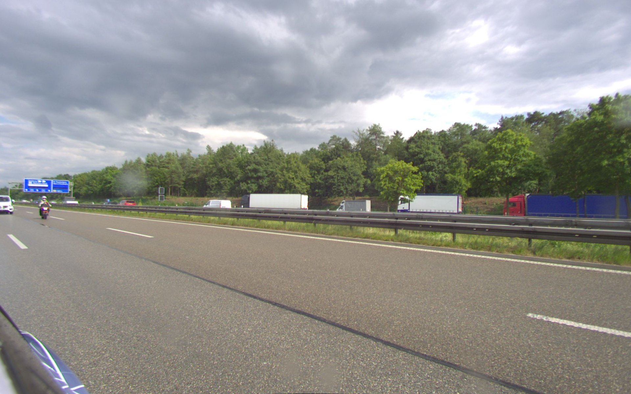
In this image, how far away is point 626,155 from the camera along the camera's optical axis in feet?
83.6

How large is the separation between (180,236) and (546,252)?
12.4m

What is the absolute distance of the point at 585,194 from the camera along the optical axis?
32.2 metres

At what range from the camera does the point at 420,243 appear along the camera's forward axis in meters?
10.2

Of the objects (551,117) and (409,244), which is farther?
(551,117)

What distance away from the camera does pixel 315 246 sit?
10298mm

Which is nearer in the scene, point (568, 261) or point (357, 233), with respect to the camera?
point (568, 261)

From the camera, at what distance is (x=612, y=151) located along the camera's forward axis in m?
27.4

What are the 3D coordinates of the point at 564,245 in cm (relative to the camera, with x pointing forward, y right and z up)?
(904, 700, -133)

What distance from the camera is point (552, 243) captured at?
919 centimetres

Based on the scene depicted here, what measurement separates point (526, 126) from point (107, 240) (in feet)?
245

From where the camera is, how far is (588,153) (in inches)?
1170

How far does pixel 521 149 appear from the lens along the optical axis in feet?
104

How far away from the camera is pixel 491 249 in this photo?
29.5 feet

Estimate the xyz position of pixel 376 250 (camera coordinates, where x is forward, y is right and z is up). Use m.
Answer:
(9.27, 1.87, -1.49)

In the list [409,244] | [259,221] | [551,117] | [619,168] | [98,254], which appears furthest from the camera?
[551,117]

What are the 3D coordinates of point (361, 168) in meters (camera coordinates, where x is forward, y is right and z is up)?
(75.22, 11.71, 6.05)

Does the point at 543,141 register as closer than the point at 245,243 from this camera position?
No

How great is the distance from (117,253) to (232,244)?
322 centimetres

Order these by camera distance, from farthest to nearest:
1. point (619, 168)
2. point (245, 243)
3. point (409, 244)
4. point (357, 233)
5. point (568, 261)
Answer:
point (619, 168), point (357, 233), point (245, 243), point (409, 244), point (568, 261)

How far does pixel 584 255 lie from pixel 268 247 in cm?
803

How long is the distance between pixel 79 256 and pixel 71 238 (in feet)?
17.4

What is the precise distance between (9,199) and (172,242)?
128 feet
